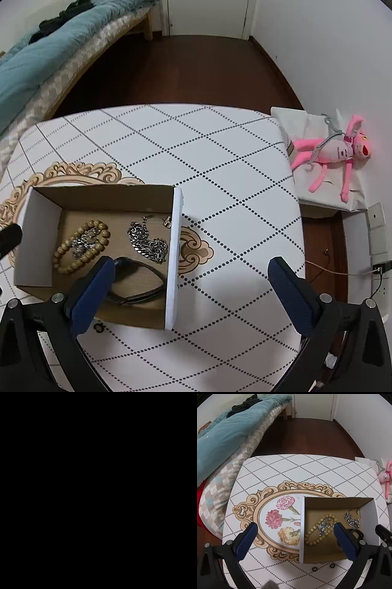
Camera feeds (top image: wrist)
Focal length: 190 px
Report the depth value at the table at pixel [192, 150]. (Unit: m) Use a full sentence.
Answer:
The estimated depth of the table at pixel [192, 150] from the camera is 0.259 meters.
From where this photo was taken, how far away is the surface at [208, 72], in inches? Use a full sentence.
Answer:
In this image, the depth of the surface at [208, 72] is roughly 42.6 inches.
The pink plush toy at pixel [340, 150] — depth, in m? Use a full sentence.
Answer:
The camera sees the pink plush toy at pixel [340, 150] at a depth of 0.496 meters.
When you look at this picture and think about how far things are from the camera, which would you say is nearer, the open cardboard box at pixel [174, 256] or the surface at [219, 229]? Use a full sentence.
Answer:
In this photo, of the open cardboard box at pixel [174, 256] and the surface at [219, 229], the one closer to the camera is the open cardboard box at pixel [174, 256].
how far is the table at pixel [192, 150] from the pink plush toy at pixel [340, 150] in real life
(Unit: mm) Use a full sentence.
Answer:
The actual distance between the pink plush toy at pixel [340, 150] and the table at pixel [192, 150] is close to 575 millimeters.
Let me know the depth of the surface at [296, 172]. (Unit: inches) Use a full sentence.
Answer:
Measured from the camera, the surface at [296, 172] is 21.4 inches away.
